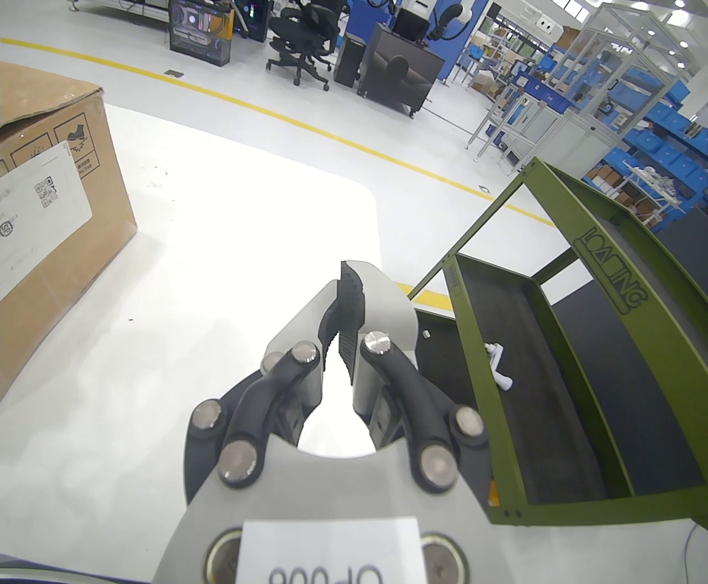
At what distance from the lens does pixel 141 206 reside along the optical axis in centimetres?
35.0

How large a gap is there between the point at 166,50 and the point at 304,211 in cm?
275.8

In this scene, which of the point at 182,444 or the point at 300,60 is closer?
the point at 182,444

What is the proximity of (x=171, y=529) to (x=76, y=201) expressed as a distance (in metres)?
0.278

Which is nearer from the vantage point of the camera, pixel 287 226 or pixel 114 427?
pixel 114 427

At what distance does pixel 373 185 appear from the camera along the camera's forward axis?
185.8 cm

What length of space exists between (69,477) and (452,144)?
354.0cm

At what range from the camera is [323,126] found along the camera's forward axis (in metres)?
2.123

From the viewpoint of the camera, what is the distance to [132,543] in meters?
0.174

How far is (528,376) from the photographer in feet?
2.192

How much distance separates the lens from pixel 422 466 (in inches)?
2.22

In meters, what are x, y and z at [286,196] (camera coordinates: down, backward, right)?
(-0.151, -0.463, -0.102)

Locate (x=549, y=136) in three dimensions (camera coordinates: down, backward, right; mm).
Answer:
(-1538, -2627, 2161)

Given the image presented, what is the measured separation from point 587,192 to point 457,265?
353 mm

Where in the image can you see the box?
(50, 222)

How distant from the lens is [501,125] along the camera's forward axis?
2.613 m

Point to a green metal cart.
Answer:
(553,359)

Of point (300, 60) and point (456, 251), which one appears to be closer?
point (456, 251)

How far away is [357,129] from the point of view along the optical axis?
232.9 cm
